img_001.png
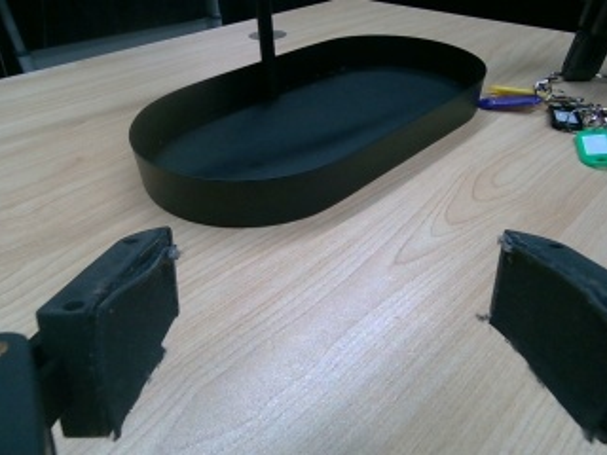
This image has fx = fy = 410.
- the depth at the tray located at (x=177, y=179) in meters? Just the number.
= 0.218
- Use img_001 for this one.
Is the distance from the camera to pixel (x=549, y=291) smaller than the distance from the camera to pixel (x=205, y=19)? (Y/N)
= Y
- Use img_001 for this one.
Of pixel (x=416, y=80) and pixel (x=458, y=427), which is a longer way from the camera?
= pixel (x=416, y=80)
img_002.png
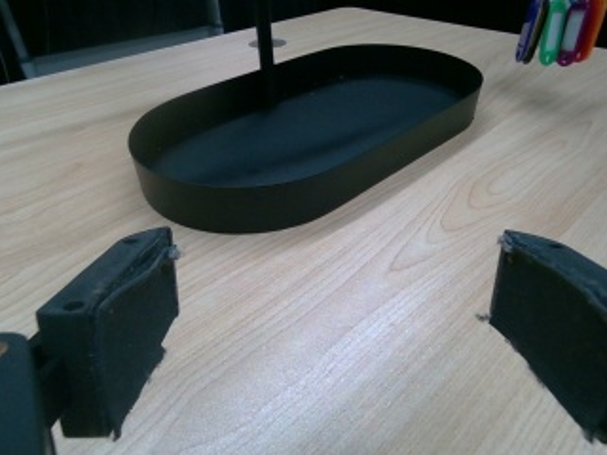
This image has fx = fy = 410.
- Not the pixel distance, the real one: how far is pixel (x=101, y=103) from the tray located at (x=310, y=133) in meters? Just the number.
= 0.218
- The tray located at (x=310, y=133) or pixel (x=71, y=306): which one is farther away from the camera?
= tray located at (x=310, y=133)
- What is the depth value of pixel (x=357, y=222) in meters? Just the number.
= 0.236
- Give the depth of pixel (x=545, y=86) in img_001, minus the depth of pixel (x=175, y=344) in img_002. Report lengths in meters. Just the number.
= 0.199
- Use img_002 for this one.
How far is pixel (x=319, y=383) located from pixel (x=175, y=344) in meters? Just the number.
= 0.063
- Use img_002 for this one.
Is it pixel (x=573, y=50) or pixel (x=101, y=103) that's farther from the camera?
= pixel (x=101, y=103)
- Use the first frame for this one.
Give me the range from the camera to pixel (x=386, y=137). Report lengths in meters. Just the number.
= 0.248
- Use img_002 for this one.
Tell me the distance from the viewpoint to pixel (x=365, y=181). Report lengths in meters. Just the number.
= 0.255
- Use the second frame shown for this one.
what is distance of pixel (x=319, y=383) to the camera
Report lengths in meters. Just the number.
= 0.158
